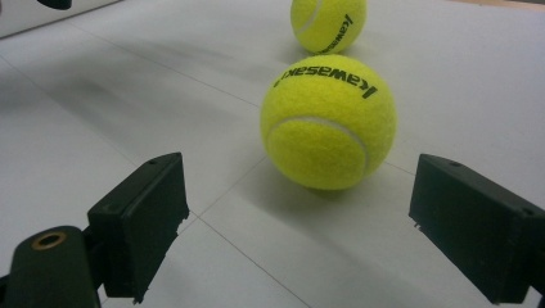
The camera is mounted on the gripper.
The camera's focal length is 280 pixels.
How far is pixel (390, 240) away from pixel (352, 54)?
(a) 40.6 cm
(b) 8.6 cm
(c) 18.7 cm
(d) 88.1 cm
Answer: c
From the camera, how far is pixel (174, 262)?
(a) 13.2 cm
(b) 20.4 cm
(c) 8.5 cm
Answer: a
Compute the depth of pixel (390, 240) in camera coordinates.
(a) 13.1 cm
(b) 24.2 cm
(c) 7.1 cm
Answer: a
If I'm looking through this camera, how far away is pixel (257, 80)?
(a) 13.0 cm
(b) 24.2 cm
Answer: b
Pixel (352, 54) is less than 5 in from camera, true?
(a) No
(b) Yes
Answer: a
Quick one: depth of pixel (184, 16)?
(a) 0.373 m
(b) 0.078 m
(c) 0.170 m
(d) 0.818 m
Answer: a
